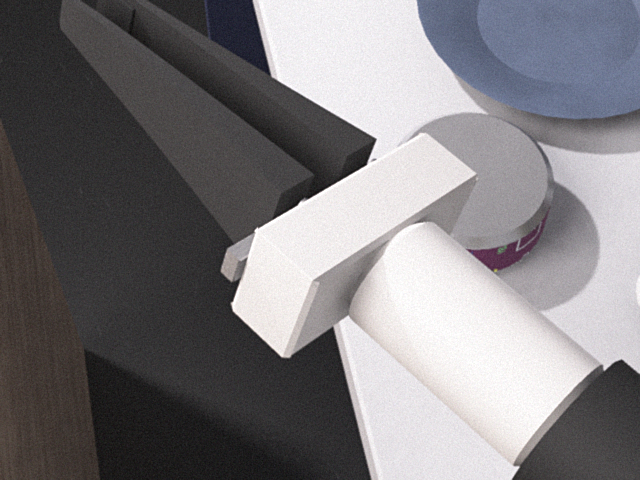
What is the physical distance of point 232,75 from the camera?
41.7 cm

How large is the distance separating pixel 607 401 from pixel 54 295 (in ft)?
2.98

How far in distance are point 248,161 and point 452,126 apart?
27.0 centimetres

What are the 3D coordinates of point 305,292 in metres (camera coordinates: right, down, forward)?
(-0.004, 0.015, 0.358)

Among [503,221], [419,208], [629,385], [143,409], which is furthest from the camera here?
[143,409]

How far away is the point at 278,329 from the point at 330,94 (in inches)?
13.18

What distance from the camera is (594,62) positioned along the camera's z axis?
0.70 m

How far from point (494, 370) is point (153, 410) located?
1027 mm

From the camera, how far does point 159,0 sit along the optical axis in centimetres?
166.2

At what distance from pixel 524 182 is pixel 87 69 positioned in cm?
108.1

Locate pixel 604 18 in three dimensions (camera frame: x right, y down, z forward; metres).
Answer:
(0.168, -0.131, 0.716)

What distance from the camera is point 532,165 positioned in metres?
0.62

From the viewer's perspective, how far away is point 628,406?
13.52 inches

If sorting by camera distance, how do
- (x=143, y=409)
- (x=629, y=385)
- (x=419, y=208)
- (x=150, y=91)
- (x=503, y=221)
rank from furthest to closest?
1. (x=143, y=409)
2. (x=503, y=221)
3. (x=150, y=91)
4. (x=419, y=208)
5. (x=629, y=385)

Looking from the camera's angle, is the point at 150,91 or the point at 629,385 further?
the point at 150,91

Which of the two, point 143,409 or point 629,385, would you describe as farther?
point 143,409

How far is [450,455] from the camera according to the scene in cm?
57.7

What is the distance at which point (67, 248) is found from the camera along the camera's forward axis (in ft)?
4.77

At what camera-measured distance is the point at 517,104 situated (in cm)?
66.2

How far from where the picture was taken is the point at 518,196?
61.2 centimetres

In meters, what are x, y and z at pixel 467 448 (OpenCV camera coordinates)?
(0.070, 0.100, 0.579)

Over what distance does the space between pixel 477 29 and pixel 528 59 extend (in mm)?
36
